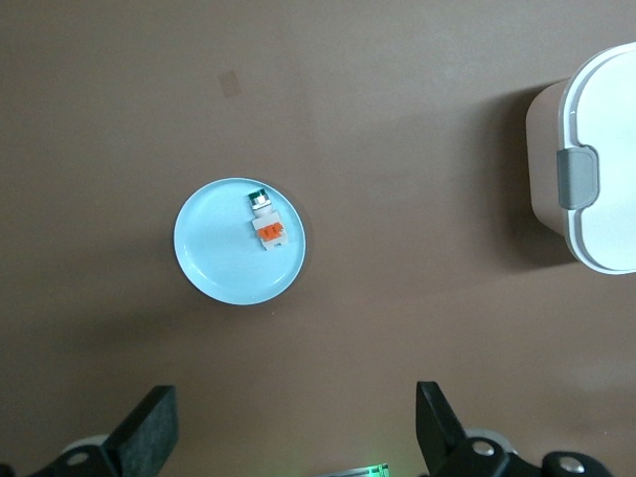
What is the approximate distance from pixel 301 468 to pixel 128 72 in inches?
26.04

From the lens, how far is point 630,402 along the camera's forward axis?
2.125 ft

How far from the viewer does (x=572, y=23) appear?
20.27 inches

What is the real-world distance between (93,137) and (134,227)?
0.132 m

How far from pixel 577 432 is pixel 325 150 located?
62.2 cm

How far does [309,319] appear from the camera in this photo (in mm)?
615

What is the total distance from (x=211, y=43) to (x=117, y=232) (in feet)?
0.960

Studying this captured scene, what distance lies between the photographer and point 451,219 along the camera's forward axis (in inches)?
22.72

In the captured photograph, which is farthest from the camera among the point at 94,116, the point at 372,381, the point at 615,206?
the point at 372,381

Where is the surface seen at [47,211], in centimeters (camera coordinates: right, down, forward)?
(-38.3, -3.8, 57.6)

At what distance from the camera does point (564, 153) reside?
41.0 cm

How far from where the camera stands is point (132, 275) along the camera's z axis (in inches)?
23.58

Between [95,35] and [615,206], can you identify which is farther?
[95,35]

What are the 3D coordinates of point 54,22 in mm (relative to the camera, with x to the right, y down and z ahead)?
(-334, -275, 517)

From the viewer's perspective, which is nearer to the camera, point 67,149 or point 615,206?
point 615,206

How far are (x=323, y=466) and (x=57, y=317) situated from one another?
48.8 cm

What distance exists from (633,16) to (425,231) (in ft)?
1.248

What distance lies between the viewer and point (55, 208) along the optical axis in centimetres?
57.5

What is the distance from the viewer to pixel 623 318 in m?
0.613

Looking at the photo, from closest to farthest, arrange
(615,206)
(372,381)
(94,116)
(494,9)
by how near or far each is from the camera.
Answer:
(615,206), (494,9), (94,116), (372,381)

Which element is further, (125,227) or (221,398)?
(221,398)

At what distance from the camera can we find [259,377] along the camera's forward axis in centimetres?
63.9

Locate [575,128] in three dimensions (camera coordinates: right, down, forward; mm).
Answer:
(259, -111, 399)
